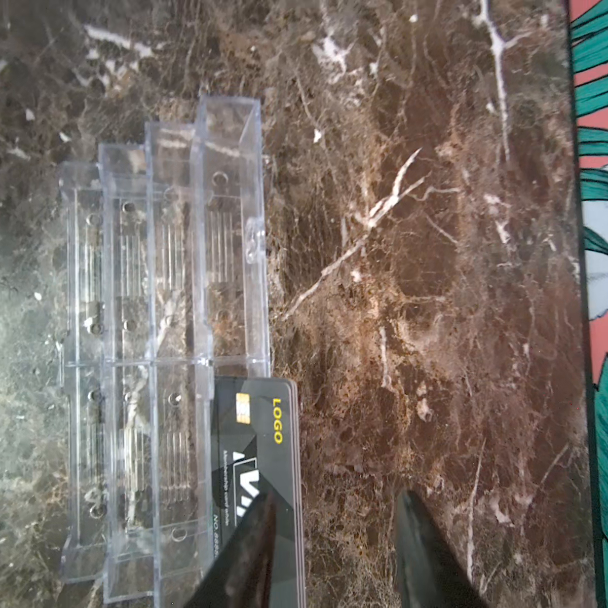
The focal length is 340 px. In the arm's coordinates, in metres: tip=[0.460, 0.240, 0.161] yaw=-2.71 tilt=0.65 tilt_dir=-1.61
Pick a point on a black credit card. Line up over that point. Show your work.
Black credit card: pixel (254, 404)
Where the gripper would land: (308, 472)
Offset right in the image ≈ -0.018 m
Offset up in the image ≈ 0.020 m
Image right, in the arm's axes = (cos(yaw), sin(yaw)) = (cos(-2.71), sin(-2.71)) = (-0.908, -0.418)
Image up, in the arm's axes = (-sin(yaw), cos(yaw)) = (0.418, -0.908)
Move = offset right * image right + offset up * image up = -0.018 * (-0.908, -0.418) + 0.020 * (0.418, -0.908) = (0.025, -0.011) m
Target = tip + move = (0.460, 0.240) + (0.025, -0.011) = (0.485, 0.229) m
Distance to move = sqrt(0.025^2 + (-0.011)^2) = 0.027 m
Lined up before the move (within 0.02 m)? 0.027 >= 0.02, so no
